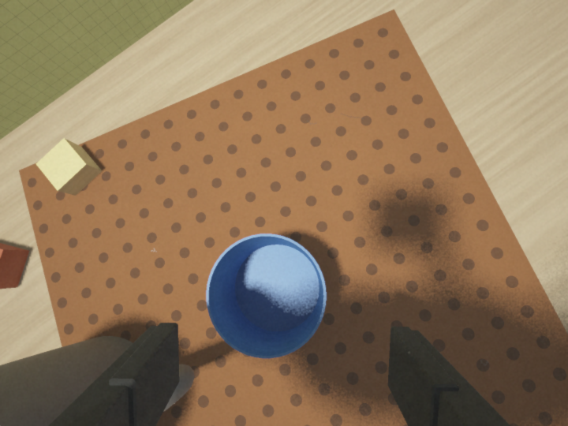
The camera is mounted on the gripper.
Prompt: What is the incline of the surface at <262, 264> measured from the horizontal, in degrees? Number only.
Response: 0

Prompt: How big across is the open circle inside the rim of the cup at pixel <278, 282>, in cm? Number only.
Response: 5.2

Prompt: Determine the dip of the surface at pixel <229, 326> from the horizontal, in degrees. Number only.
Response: 88

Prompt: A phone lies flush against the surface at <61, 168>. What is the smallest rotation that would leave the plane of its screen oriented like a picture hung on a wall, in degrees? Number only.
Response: 90

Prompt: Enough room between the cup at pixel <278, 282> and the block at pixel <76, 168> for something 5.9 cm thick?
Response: Yes.

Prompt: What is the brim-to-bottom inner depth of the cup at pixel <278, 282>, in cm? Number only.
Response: 4.0

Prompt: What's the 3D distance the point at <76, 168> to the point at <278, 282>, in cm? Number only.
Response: 14.2

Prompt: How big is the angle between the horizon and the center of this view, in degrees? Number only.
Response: 79

